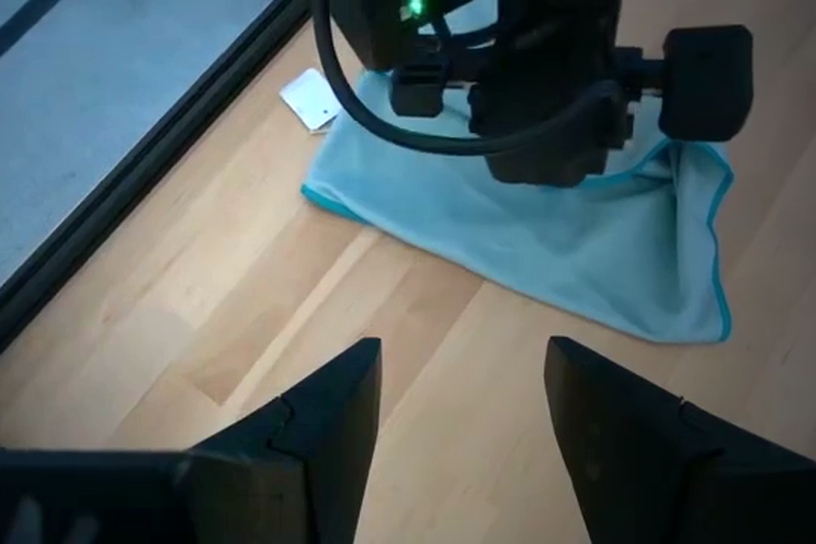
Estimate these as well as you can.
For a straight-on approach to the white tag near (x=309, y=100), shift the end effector 9.7 cm to the left and 5.5 cm up.
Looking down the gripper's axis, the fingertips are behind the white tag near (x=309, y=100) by 30.1 cm.
